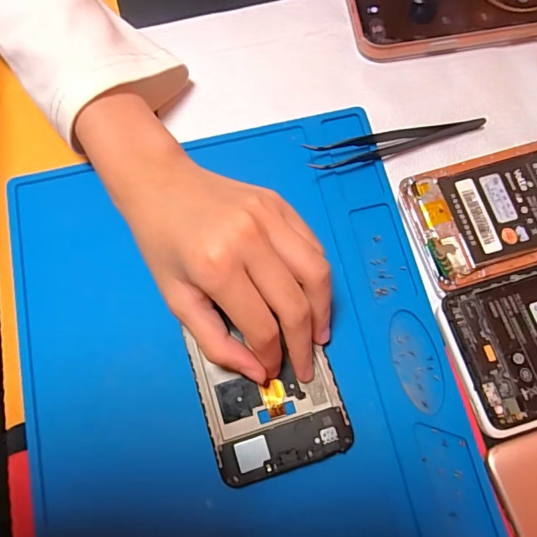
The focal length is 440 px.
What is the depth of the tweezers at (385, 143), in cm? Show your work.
Opposite edges: (311, 160), (483, 128)
Real size across the view: about 10.8 cm
Size in the image = sqrt((483 - 311)^2 + (160 - 128)^2) = 175 px
Depth = focal length * real size / size in the image = 440 * 10.8 / 175 = 27.2 cm
